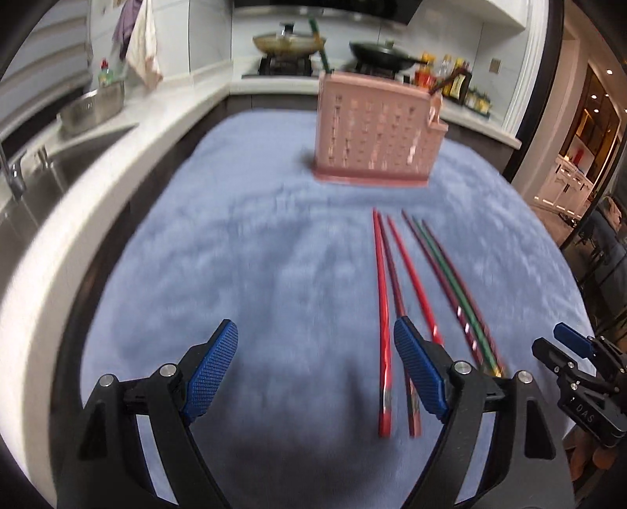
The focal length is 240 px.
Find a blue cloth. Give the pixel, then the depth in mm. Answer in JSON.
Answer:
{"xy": [235, 255], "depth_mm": 223}

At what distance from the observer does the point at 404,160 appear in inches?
12.08

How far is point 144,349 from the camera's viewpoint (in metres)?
0.153

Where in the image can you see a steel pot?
(92, 110)

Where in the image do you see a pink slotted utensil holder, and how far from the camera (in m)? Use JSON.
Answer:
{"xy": [377, 129], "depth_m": 0.268}

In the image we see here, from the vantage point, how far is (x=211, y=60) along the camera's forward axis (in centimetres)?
69.8

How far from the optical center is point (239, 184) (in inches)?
11.97

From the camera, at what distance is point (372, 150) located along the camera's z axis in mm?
292

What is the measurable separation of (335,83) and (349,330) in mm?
259

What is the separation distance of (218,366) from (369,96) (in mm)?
292

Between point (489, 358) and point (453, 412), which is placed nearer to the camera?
point (453, 412)

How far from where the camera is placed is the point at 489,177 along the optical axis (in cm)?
41.1

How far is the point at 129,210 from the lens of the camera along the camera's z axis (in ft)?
0.879

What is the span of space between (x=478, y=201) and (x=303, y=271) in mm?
326

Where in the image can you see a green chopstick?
(319,43)

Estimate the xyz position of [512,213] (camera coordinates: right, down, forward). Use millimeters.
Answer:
(365, -75, 325)

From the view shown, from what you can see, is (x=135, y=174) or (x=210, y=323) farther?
(x=135, y=174)

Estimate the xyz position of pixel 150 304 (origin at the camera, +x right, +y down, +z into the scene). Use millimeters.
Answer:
(-146, 45, 177)

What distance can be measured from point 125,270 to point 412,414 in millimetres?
301

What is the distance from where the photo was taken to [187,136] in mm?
433

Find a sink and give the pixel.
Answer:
[47,172]

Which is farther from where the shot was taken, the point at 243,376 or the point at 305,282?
the point at 305,282
